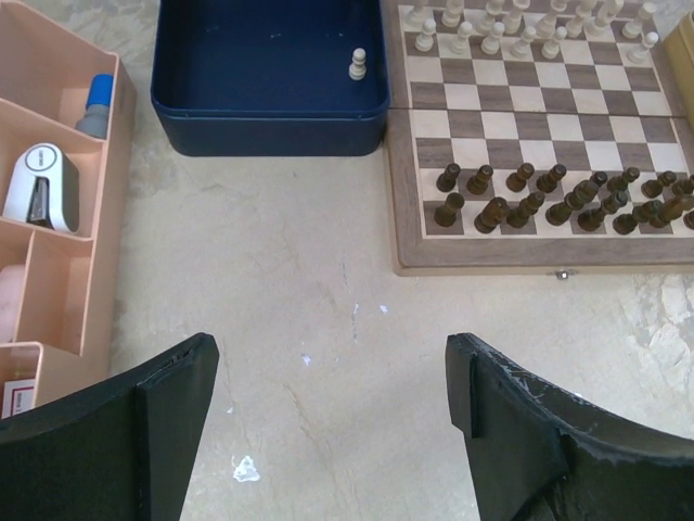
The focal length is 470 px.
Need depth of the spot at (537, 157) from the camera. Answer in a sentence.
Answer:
The spot at (537, 157) appears at a camera distance of 39.6 cm.
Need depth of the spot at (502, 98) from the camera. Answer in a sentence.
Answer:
The spot at (502, 98) appears at a camera distance of 41.6 cm.
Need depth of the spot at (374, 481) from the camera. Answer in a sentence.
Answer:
The spot at (374, 481) appears at a camera distance of 32.2 cm.
